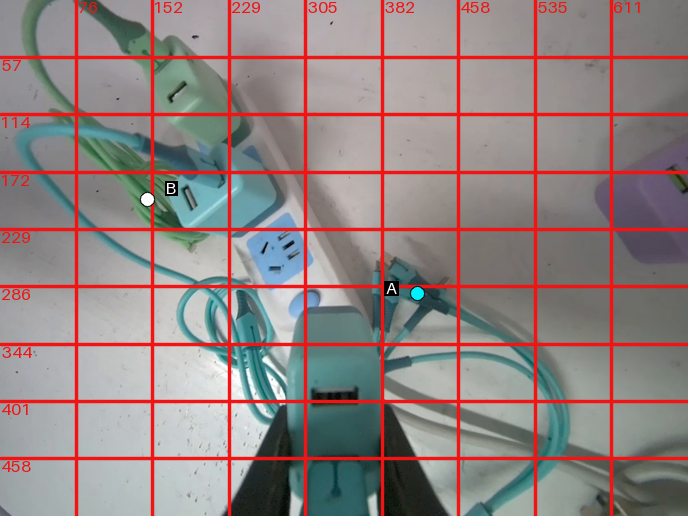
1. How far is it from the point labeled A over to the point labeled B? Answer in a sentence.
The distance of the point labeled A from the point labeled B is about 163 millimeters.
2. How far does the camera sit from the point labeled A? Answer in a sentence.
The distance between the lens and the point labeled A is 172 millimeters.
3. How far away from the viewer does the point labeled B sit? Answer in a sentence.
Relative to the camera, the point labeled B sits at a depth of 160 millimeters.
